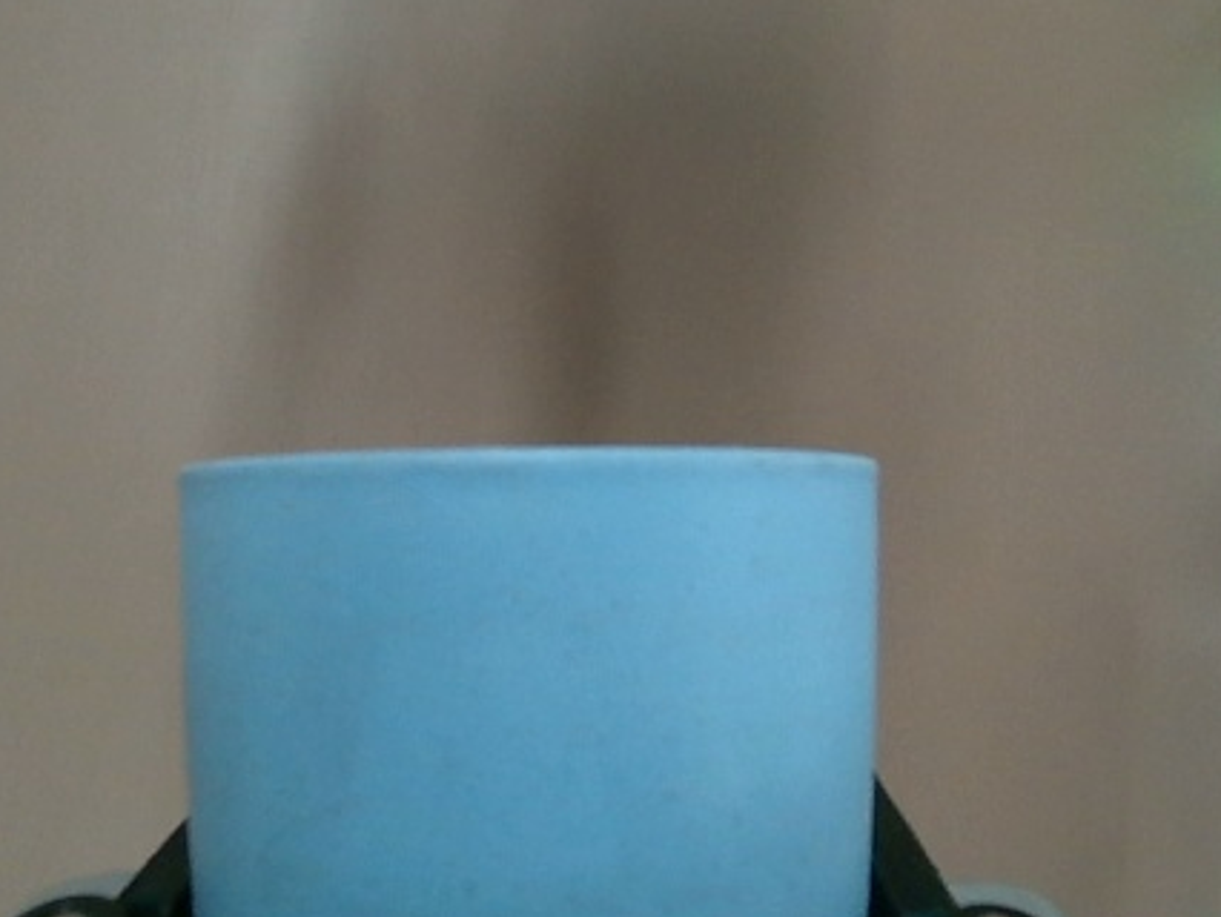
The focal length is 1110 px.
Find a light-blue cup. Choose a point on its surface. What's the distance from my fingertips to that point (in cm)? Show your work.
Where the fingertips would meet: pixel (555, 839), depth ~ 16.4 cm
Light-blue cup: pixel (531, 706), depth ~ 10.2 cm
Ahead = object depth - fingertip depth = 10.2 - 16.4 = -6.2 cm
Right of the fingertips ~ 0.2 cm
Down from the fingertips ~ -3.6 cm
Straight-line distance = sqrt(ahead**2 + right**2 + down**2) = sqrt((-6.2)**2 + 0.2**2 + (-3.6)**2) = 7.2 cm
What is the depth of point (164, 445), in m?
0.483
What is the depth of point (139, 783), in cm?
45.5
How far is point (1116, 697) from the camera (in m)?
0.557
